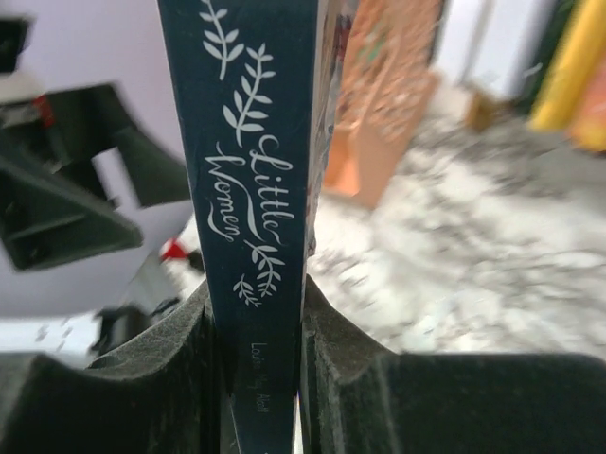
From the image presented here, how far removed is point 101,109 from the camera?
1.003ft

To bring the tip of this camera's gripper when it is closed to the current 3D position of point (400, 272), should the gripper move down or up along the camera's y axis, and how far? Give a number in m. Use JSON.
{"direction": "down", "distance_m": 0.030}

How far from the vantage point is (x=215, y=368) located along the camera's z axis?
102mm

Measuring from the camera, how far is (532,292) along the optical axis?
36.1cm

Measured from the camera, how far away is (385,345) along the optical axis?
42.7 cm

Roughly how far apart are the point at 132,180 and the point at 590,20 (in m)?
0.32

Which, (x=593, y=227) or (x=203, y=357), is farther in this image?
(x=593, y=227)

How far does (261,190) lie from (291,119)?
0.01 metres

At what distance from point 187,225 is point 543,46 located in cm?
65.5

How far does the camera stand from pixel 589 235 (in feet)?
1.15

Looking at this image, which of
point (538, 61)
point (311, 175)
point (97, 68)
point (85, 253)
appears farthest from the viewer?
point (97, 68)

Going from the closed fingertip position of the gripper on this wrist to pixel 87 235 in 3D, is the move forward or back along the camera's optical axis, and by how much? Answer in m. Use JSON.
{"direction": "forward", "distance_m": 0.082}

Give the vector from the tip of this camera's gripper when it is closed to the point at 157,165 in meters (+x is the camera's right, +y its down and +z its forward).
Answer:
(-0.098, -0.067, 0.164)

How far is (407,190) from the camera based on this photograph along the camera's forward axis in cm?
48.7

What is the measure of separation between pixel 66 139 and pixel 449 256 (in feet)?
1.18

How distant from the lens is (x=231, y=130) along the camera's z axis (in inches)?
2.65

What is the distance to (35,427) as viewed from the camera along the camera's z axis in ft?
0.11

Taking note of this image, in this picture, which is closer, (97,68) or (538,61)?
(538,61)

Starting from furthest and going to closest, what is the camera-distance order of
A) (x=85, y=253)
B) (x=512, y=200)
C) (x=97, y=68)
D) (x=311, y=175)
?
(x=97, y=68), (x=512, y=200), (x=85, y=253), (x=311, y=175)

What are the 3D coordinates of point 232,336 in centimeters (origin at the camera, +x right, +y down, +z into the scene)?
(-1.8, 2.7, 10.2)

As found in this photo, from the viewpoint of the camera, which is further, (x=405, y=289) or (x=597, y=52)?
(x=405, y=289)

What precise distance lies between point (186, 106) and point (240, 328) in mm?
57

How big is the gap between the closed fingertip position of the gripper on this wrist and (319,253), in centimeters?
39.0

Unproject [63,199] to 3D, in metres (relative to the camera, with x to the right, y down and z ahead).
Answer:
(-0.136, -0.016, 0.224)

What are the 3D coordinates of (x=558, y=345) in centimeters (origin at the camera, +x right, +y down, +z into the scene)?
(20.1, 9.4, 33.4)

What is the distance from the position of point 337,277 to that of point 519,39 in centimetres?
31.3

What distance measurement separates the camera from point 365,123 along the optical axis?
45.7 cm
